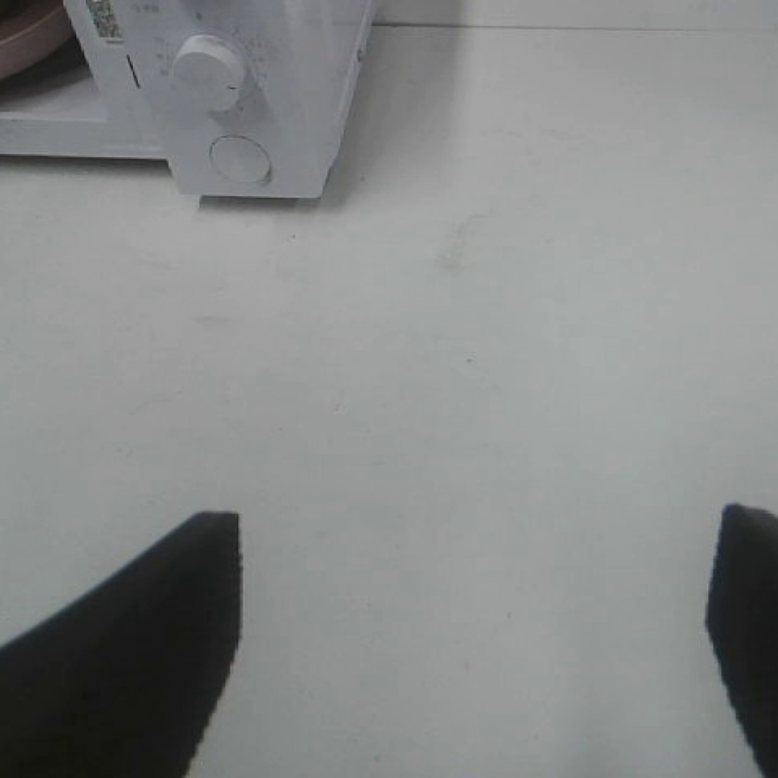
Quick one: gripper-relative move to the dial @ column 208, row 70, all three components?
Answer: left: 0.13 meters; up: 0.06 meters; forward: 0.36 meters
